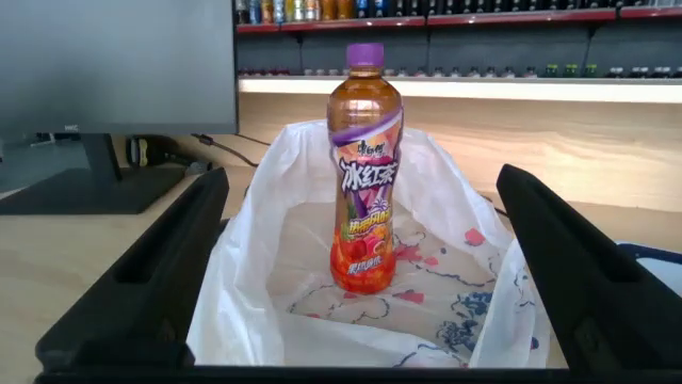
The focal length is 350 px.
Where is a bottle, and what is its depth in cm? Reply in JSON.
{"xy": [366, 170], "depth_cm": 28.9}
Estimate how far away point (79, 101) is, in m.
0.535
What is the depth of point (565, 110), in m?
0.486
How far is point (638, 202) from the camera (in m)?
0.507
